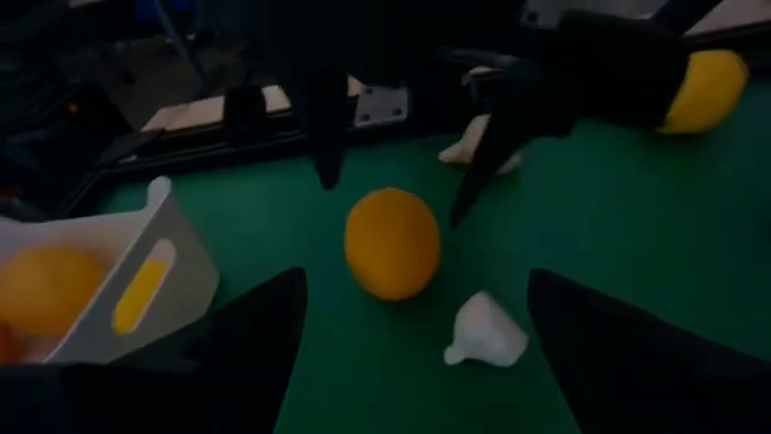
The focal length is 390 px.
Input: For a 8 centimetres opening, is the fruit at x=392, y=228 narrow enough? (yes/no)
Output: yes
Input: Estimate the distance from the camera to the fruit at x=392, y=228. Spell it out.
Output: twenty-one centimetres
Input: What's the spatial distance between the white plastic basket at x=153, y=228 and the fruit at x=392, y=228? Spell it out.
Output: thirteen centimetres
Input: Depth reading at the white plastic basket at x=153, y=228? Spell it out.
Output: twenty-one centimetres
